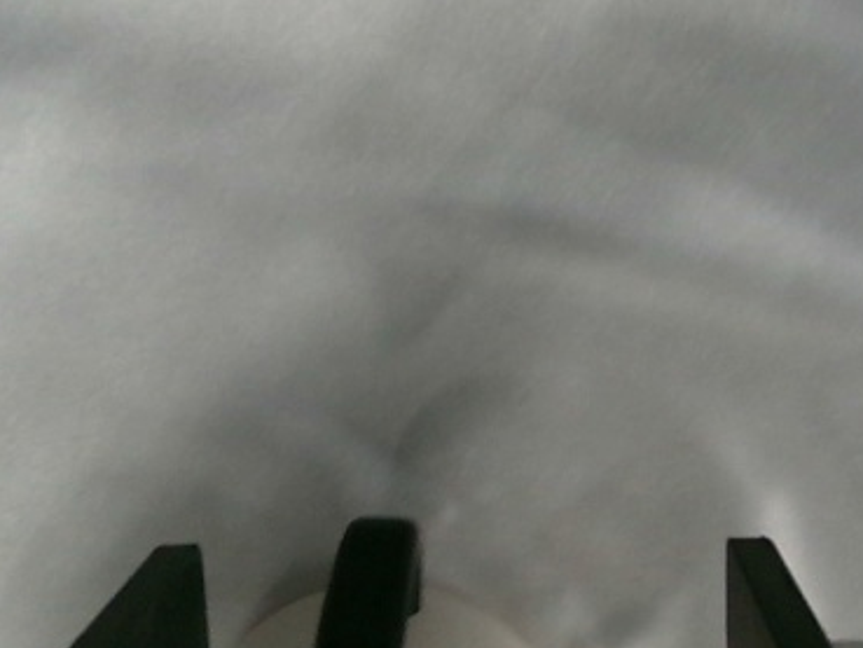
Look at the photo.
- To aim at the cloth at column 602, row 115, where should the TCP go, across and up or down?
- 2.7 cm right, then 7.9 cm up.
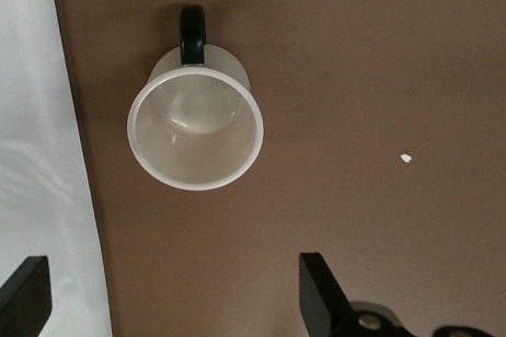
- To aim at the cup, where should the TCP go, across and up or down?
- 0.5 cm right, then 2.3 cm up.
